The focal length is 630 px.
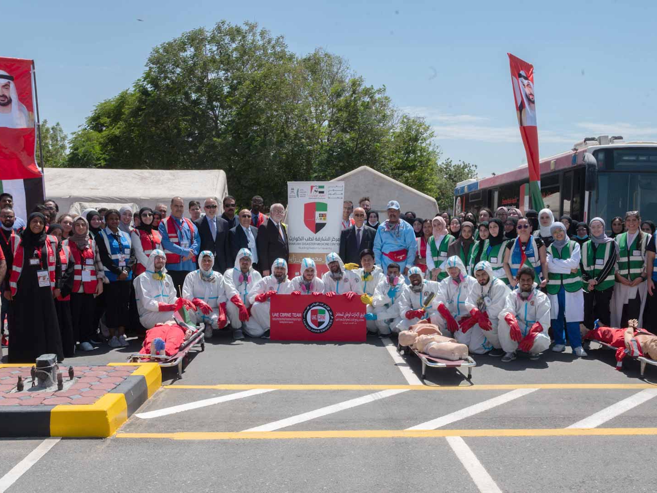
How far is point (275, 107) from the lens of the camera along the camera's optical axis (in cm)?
3514

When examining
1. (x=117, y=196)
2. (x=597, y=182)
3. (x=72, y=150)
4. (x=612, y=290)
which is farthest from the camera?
(x=72, y=150)

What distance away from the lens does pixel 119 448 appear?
4.91m

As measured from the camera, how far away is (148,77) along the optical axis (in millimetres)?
36424

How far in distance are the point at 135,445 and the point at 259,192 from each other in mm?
31038

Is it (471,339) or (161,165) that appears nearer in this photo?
(471,339)

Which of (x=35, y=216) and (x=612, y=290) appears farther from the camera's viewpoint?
(x=612, y=290)

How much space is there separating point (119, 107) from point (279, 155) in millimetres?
14302

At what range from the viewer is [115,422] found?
530 cm

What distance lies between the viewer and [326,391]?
6669mm

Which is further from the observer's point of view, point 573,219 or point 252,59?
point 252,59

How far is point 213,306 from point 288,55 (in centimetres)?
3237

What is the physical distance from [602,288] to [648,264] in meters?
0.70

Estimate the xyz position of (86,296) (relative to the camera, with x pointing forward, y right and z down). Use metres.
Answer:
(8.85, -3.37, 0.69)

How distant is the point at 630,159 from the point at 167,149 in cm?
2868

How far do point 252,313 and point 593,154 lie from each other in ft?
24.2

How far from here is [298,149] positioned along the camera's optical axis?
35.5 metres

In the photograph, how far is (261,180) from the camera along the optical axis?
35.1 meters

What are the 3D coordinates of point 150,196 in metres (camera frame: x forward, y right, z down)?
(18.73, -5.23, -1.46)

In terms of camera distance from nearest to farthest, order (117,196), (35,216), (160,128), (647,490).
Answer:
(647,490)
(35,216)
(117,196)
(160,128)

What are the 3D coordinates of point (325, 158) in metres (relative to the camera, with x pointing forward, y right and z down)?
(36.10, -0.14, -5.00)

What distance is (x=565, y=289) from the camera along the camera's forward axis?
28.6 ft

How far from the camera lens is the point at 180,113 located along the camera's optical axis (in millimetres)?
35897
